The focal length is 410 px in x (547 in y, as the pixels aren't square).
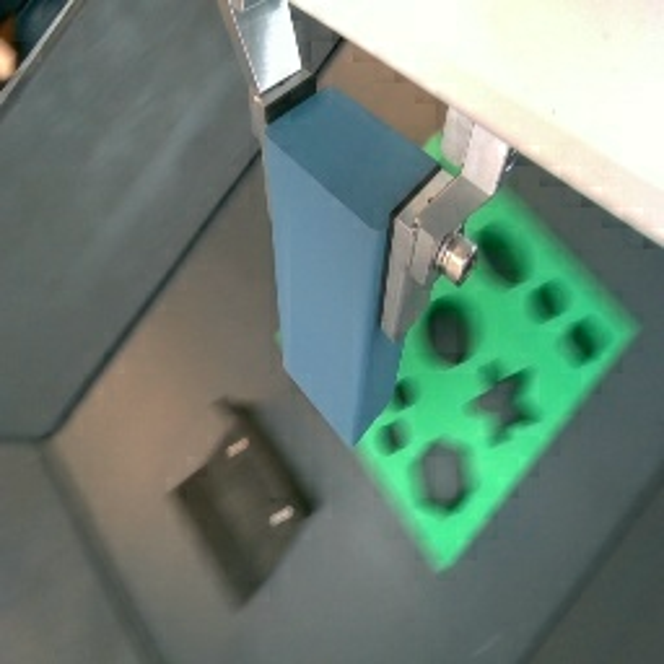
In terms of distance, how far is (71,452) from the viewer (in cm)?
51.0

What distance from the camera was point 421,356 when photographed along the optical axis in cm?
38.6

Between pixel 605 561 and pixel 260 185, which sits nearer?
pixel 605 561

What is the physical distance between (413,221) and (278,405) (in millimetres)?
372

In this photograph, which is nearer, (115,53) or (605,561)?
(605,561)

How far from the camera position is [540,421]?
1.166 ft

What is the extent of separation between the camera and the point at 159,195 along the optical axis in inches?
19.13

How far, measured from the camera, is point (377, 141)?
0.13 m

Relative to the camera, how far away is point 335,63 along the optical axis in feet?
1.68

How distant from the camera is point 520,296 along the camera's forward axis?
1.231ft

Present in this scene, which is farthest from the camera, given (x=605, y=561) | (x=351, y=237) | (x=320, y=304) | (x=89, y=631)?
(x=89, y=631)

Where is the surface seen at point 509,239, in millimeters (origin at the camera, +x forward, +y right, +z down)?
(393, 181, -67)

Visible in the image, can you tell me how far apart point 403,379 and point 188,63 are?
362mm

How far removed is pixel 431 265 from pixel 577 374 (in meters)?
0.32

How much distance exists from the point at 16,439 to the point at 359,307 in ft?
1.84

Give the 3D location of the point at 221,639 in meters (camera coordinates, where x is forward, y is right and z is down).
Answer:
(0.436, -0.111, 0.251)

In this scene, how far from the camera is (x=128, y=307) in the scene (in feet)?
1.66

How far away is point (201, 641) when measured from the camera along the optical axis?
440mm

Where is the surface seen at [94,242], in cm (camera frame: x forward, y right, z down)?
(47.6, -27.2, -8.0)

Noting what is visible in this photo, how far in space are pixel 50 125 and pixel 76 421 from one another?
0.27 metres

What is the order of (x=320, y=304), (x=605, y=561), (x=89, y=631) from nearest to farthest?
(x=320, y=304), (x=605, y=561), (x=89, y=631)

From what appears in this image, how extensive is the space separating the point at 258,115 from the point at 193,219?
40.3 centimetres

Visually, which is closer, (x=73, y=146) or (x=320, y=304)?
(x=320, y=304)
